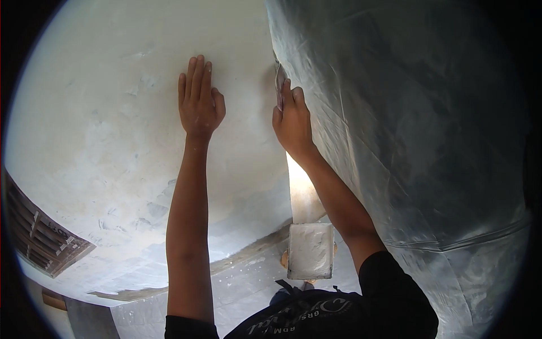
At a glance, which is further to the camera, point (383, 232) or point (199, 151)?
point (383, 232)

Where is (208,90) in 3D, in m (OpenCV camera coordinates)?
(-0.112, -0.150, 0.273)

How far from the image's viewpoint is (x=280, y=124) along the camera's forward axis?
1.025 ft

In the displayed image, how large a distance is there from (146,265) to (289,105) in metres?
1.054

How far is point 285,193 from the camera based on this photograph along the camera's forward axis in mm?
763

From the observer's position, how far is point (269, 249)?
1.444 meters

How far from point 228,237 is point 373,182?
763 mm

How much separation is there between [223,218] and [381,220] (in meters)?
0.586

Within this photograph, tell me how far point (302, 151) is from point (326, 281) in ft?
4.450

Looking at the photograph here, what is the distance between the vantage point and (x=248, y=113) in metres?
0.396

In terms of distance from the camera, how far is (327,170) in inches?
12.92

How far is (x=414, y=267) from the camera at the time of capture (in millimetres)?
264

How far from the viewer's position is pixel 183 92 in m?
0.272

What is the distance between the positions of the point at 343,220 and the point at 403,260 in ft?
0.808

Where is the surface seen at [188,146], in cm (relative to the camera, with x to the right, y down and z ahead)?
(-16.4, -5.4, 31.7)

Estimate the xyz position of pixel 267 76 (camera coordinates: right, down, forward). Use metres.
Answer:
(-0.007, -0.217, 0.343)

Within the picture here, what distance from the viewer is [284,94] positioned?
0.304m

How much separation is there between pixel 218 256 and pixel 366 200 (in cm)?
97.9

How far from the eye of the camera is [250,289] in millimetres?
1246

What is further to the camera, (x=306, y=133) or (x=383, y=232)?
(x=383, y=232)
